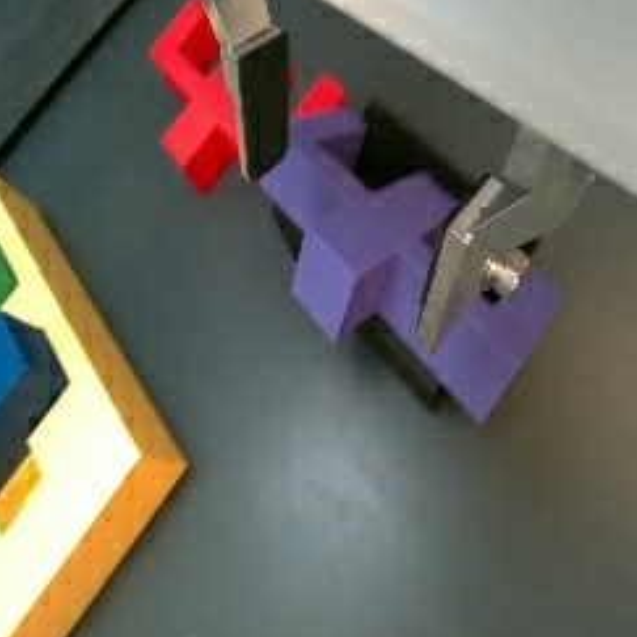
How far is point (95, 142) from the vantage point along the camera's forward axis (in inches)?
13.99

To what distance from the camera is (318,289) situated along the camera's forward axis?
18.6 centimetres

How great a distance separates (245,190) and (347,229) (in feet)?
0.479

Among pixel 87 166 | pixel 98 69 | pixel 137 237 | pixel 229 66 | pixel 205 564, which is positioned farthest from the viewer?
pixel 98 69

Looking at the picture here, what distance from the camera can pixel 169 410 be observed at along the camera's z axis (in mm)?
277

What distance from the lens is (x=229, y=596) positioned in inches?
9.43

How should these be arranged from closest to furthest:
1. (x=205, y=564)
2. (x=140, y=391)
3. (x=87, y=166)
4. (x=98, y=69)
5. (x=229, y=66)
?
(x=229, y=66)
(x=205, y=564)
(x=140, y=391)
(x=87, y=166)
(x=98, y=69)

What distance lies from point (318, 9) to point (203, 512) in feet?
0.998

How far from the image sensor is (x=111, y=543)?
0.768 ft

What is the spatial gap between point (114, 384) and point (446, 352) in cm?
19.1

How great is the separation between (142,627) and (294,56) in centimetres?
32.3

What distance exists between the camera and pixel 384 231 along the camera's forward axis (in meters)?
0.195

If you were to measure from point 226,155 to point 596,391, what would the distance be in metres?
0.269

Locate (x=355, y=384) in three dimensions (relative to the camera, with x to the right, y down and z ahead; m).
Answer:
(0.023, 0.030, 0.254)

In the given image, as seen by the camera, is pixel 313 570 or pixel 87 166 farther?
pixel 87 166

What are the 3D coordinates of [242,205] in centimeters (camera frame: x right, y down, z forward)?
(-5.7, -6.3, 30.5)

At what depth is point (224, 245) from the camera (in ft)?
0.985

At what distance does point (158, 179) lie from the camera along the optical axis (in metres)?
0.329

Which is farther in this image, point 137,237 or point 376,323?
point 137,237

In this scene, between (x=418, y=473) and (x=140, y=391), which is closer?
(x=418, y=473)

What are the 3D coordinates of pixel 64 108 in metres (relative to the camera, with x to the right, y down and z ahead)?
(-0.237, -0.147, 0.375)

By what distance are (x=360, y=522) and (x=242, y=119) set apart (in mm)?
173

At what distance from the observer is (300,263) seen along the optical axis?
19.0cm
